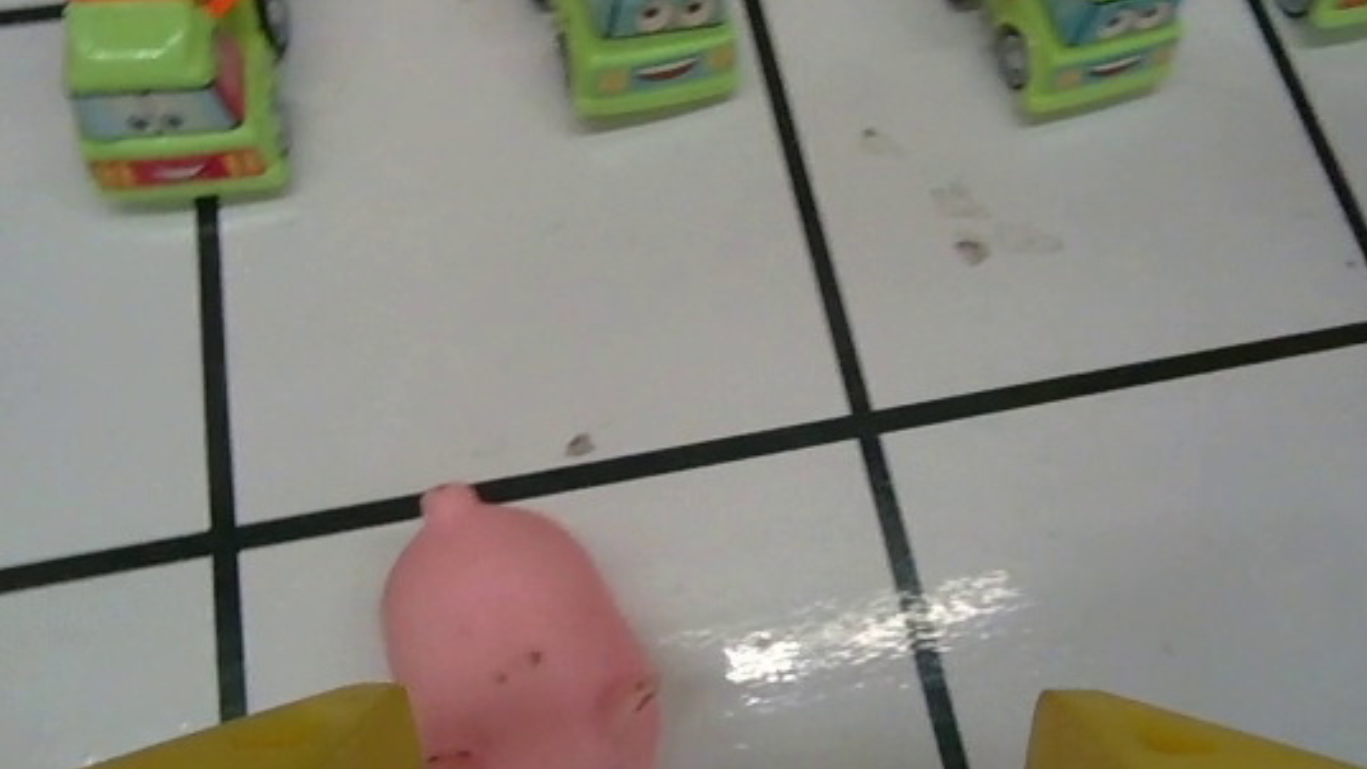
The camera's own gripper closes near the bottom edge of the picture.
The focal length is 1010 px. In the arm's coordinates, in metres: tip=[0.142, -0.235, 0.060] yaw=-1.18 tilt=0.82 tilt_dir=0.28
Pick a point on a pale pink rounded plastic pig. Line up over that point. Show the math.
Pale pink rounded plastic pig: at (523, 668)
Going straight down, the gripper lands at: (678, 737)
Gap right in the image ≈ -0.021 m
Gap up in the image ≈ 0.009 m
Image right, in the arm's axes = (cos(yaw), sin(yaw)) = (cos(-1.18), sin(-1.18)) = (0.381, -0.925)
Image up, in the arm's axes = (-sin(yaw), cos(yaw)) = (0.925, 0.381)
Move = gap right * image right + gap up * image up = -0.021 * (0.381, -0.925) + 0.009 * (0.925, 0.381) = (0.000, 0.023) m
Goal = tip + move = (0.142, -0.235) + (0.000, 0.023) = (0.142, -0.212) m
Length of the move = sqrt(0.000^2 + 0.023^2) = 0.023 m
Lined up already (within 0.02 m)? 0.023 >= 0.02, so no
